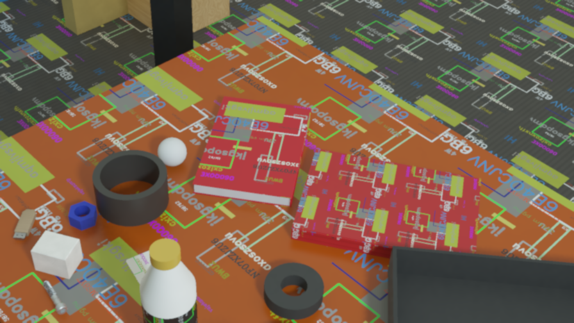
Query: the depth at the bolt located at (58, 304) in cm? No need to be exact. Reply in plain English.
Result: The camera sees the bolt located at (58, 304) at a depth of 93 centimetres.
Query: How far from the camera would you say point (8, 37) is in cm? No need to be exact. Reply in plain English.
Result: From the lens, point (8, 37) is about 246 centimetres away.
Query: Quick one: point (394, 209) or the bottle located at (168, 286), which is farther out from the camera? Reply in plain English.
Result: Of the bottle located at (168, 286) and point (394, 209), the more distant from the viewpoint is point (394, 209).
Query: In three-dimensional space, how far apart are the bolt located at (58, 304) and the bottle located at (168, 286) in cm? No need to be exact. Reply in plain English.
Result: The distance from the bolt located at (58, 304) to the bottle located at (168, 286) is 21 centimetres.
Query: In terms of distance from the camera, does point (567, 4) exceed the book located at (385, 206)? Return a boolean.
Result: true
